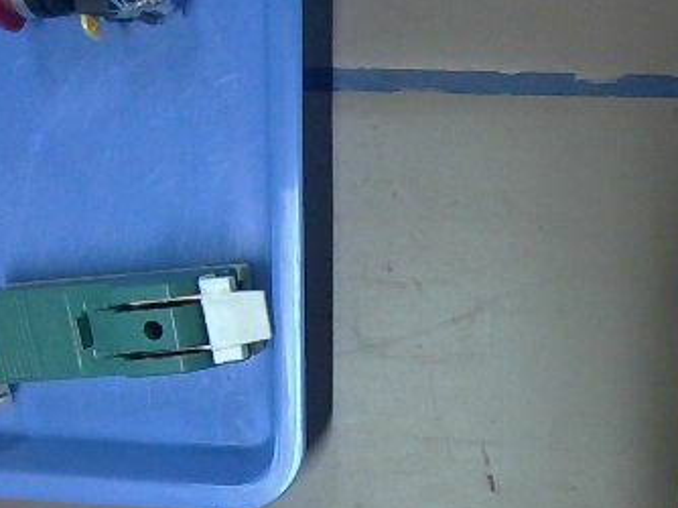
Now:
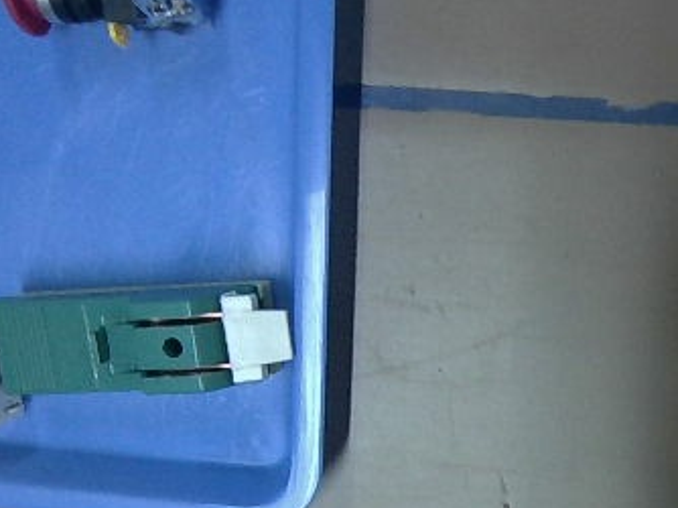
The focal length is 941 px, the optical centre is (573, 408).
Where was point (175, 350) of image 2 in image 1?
[155, 333]
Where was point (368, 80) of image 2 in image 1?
[338, 63]
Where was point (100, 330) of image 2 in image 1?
[82, 316]
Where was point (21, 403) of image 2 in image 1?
[8, 392]
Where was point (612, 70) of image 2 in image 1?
[577, 42]
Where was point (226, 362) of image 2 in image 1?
[206, 343]
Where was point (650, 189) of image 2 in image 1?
[620, 160]
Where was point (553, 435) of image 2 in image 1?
[534, 407]
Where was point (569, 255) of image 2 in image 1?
[542, 227]
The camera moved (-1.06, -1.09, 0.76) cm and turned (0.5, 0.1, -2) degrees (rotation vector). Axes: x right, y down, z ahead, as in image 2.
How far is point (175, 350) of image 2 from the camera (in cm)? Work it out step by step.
Same point in image 1: (155, 333)
Lens distortion: small
Without the rotation = (155, 333) rotated by (-0.5, -0.1, 2) degrees = (156, 327)
Disparity in y = 327 − 350 = -23 px
Pixels from centre = 327 − 408 = -81 px
Depth = (focal length × move down − pixels from centre × move ahead) / disparity = (941 × (-1.09) − (-81) × 0.76) / (-23) = (-1025.69 − (-61.56)) / (-23) = -964.13 / (-23) = 41.9 cm
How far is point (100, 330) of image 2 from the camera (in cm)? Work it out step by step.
Same point in image 1: (82, 316)
Lens distortion: small
Without the rotation = (82, 316) rotated by (-0.5, -0.1, 2) degrees = (84, 307)
Disparity in y = 307 − 330 = -23 px
Pixels from centre = 307 − 408 = -101 px
Depth = (focal length × move down − pixels from centre × move ahead) / disparity = (941 × (-1.09) − (-101) × 0.76) / (-23) = (-1025.69 − (-76.76)) / (-23) = -948.93 / (-23) = 41.3 cm
